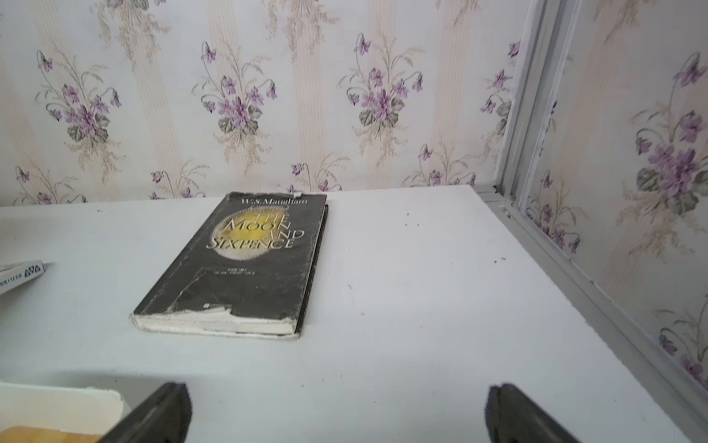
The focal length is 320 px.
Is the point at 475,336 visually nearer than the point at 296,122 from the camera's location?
Yes

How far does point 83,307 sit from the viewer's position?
0.298 metres

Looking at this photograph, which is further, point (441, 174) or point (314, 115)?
point (441, 174)

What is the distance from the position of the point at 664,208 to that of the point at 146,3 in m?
0.650

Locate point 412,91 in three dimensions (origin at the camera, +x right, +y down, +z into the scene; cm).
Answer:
(9.0, -19.1, 50.6)

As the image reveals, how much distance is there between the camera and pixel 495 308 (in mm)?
306

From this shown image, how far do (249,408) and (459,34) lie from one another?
19.99 inches

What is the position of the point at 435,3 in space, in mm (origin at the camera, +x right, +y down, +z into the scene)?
(113, -285, 452)

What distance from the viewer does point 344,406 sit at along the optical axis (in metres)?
0.227

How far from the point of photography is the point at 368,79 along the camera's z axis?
49.2cm

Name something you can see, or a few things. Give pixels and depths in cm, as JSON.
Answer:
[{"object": "black book", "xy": [238, 262], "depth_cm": 32.5}]

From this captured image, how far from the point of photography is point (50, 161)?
0.478 m

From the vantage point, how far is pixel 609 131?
382mm

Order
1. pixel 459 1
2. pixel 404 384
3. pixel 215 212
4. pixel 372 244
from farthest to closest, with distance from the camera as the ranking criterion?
pixel 459 1 → pixel 215 212 → pixel 372 244 → pixel 404 384

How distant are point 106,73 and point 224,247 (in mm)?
336

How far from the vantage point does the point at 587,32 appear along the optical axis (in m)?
0.398

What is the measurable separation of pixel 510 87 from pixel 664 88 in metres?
0.208

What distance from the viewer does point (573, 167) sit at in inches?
17.12
